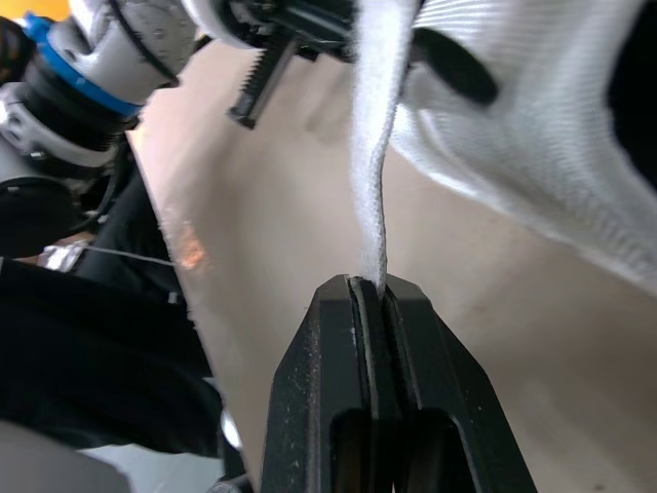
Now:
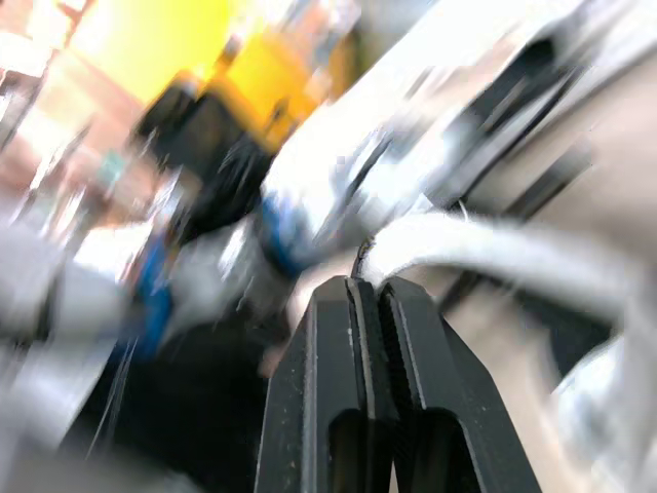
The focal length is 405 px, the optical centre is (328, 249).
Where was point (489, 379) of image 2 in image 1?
on the gripper
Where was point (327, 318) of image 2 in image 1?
on the gripper
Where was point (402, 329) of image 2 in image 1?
on the gripper
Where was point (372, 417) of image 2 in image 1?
on the gripper
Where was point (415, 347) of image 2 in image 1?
on the gripper
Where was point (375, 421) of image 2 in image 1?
on the gripper
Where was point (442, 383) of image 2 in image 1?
on the gripper
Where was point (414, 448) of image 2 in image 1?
on the gripper
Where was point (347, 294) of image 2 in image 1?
on the gripper
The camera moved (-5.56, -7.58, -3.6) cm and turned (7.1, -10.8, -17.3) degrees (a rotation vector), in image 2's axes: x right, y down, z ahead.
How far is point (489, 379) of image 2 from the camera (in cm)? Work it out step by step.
Match in image 1: it moves with the camera, so can't triangulate
Depth by eye ≈ 6.4 cm
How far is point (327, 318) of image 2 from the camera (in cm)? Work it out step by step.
Match in image 1: it moves with the camera, so can't triangulate
Depth by eye ≈ 7.0 cm
